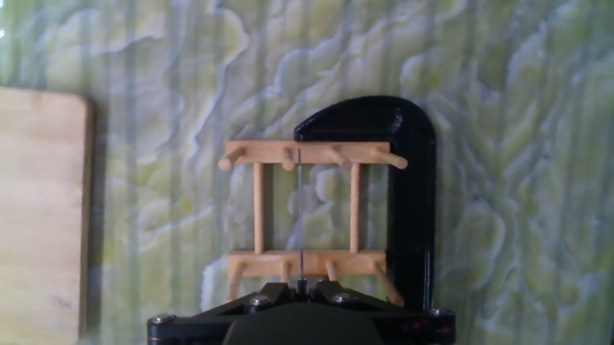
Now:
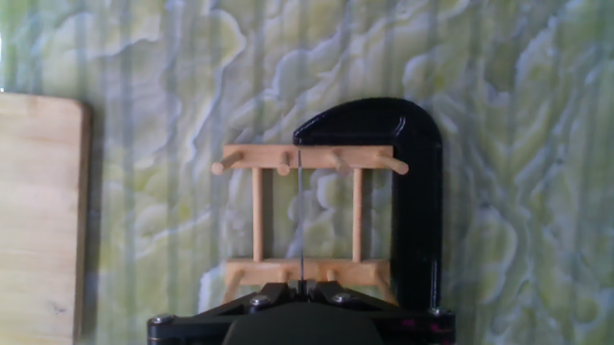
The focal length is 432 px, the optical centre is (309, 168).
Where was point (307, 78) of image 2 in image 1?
[308, 76]
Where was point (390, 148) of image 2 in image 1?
[387, 144]
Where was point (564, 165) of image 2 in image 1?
[550, 160]
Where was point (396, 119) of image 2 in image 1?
[392, 116]
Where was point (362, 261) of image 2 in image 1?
[359, 251]
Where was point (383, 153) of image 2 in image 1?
[380, 149]
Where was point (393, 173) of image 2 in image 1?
[390, 168]
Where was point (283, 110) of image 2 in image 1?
[284, 107]
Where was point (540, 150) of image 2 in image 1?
[528, 147]
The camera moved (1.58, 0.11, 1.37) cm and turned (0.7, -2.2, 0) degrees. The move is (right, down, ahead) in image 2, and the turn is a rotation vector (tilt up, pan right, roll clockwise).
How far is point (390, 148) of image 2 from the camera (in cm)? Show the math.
Same point in image 1: (387, 144)
Lens distortion: small
With the camera's turn undone = (387, 144) rotated by (-0.7, 2.2, 0) degrees = (404, 149)
Shift in x = 404 - 390 = 14 px
Pixels from centre = 404 - 309 = 95 px
Depth = (focal length * move right - pixels from centre * move ahead) / shift = (432 * 1.58 - 95 * 1.37) / 14 = (682.56 - 130.15) / 14 = 552.41 / 14 = 39.5 cm
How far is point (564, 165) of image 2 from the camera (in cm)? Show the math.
Same point in image 1: (550, 160)
Lens distortion: small
With the camera's turn undone = (550, 160) rotated by (-0.7, 2.2, 0) degrees = (572, 165)
Shift in x = 572 - 564 = 8 px, too small to triangulate
Estimated depth ≈ 42.1 cm
